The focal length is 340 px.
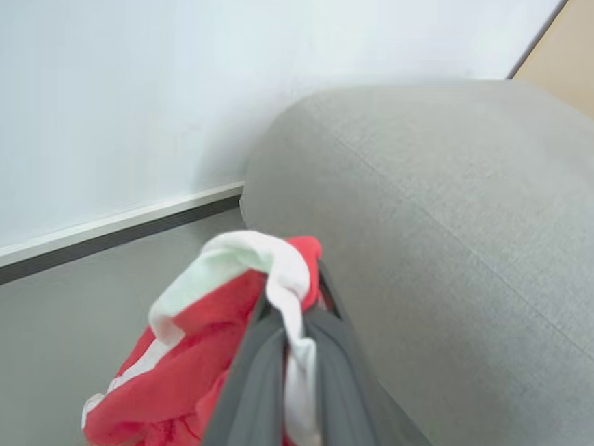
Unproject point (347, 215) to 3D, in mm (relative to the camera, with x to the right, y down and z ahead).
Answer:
(62, -9, 414)

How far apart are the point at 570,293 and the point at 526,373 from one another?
0.09 metres

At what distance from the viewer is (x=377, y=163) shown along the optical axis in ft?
1.34

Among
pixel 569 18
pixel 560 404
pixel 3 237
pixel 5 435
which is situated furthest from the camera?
pixel 569 18

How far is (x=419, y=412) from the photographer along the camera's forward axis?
1.321ft

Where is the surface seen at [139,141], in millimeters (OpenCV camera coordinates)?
(-231, -120, 488)

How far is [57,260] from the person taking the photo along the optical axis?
516 mm

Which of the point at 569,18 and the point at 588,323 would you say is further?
the point at 569,18

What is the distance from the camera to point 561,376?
302 mm

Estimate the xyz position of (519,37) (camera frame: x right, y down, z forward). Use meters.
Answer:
(0.774, -0.646, 1.178)

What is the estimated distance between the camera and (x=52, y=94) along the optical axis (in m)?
0.37

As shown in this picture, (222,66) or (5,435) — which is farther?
(222,66)

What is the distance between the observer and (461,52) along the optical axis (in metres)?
0.96

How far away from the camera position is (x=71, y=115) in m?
0.40

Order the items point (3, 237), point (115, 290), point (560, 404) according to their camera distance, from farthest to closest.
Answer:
point (115, 290) > point (3, 237) > point (560, 404)

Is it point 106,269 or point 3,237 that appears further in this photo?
point 106,269

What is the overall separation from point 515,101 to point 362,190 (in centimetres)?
47.9

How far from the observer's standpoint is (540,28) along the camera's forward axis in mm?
1245

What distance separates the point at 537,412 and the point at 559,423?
2.1 cm

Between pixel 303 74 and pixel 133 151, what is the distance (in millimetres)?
329

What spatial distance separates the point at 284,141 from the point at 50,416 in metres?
0.46

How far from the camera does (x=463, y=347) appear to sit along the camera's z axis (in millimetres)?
343

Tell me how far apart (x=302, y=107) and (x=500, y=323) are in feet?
1.17
